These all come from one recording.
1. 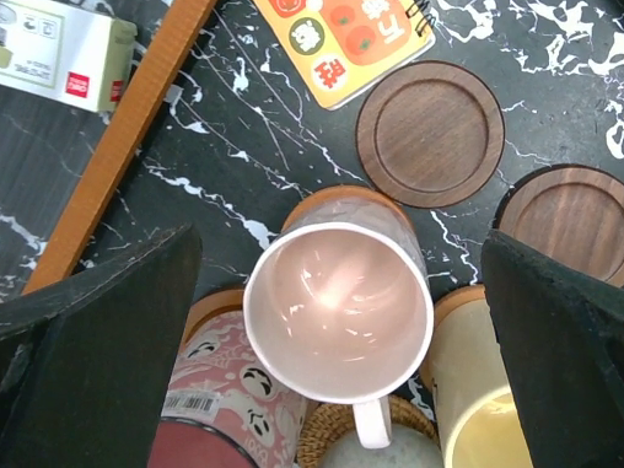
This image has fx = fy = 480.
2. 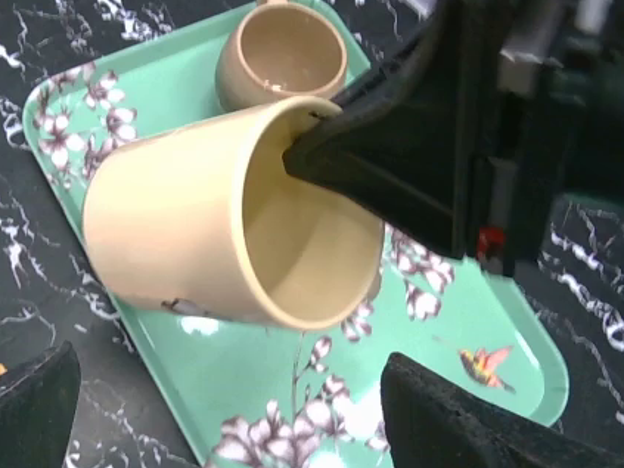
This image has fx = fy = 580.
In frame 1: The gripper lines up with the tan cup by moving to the right.
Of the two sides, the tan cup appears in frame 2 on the left.
